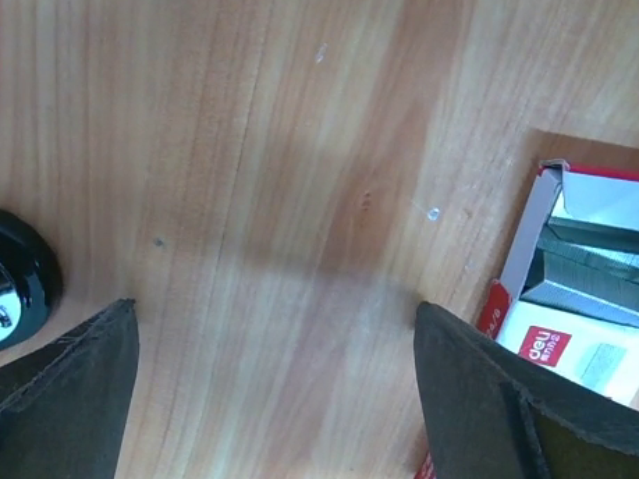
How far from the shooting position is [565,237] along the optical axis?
0.447 ft

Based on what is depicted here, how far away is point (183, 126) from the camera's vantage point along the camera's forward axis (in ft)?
0.426

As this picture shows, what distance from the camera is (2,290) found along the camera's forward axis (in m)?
0.133

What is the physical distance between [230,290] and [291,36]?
0.202ft

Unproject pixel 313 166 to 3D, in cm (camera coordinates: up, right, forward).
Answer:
(1.6, -0.1, 13.5)

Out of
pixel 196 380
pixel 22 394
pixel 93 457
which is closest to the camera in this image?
pixel 22 394

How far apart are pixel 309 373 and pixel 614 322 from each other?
7.4 cm

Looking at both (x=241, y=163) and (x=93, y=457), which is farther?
(x=241, y=163)

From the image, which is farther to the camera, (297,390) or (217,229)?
(297,390)

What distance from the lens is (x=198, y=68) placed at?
4.91 inches

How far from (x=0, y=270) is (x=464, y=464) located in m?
0.107

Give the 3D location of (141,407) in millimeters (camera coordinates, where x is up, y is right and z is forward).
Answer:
(-46, -49, 163)

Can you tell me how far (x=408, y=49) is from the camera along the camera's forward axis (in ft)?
0.411

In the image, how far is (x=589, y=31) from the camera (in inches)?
4.94

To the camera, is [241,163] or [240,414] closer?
[241,163]

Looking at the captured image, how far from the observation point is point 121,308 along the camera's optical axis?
0.434 feet

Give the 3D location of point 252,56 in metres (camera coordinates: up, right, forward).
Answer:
(0.038, -0.014, 0.124)

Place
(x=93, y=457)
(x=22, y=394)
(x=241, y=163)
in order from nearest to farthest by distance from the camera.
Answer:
(x=22, y=394) < (x=93, y=457) < (x=241, y=163)

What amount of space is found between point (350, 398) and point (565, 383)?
0.076 metres

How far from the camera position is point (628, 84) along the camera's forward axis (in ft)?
0.428

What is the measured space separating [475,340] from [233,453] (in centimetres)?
8.8

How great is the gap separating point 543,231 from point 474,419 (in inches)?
1.93

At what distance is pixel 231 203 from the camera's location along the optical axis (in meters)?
0.138
